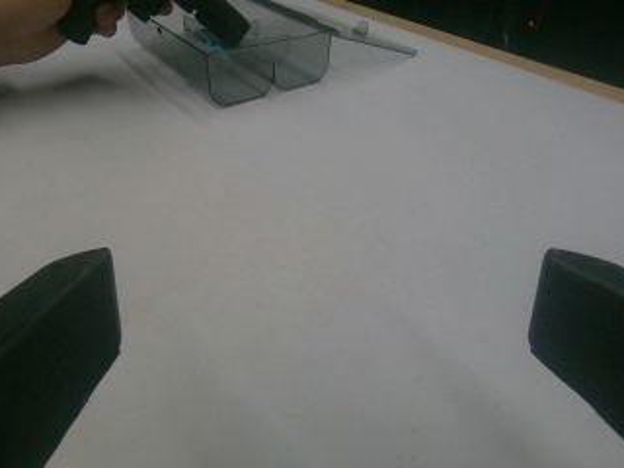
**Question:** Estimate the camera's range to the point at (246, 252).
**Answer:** about 22 centimetres

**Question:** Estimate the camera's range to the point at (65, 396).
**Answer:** about 6 centimetres

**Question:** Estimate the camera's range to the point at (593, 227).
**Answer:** about 26 centimetres

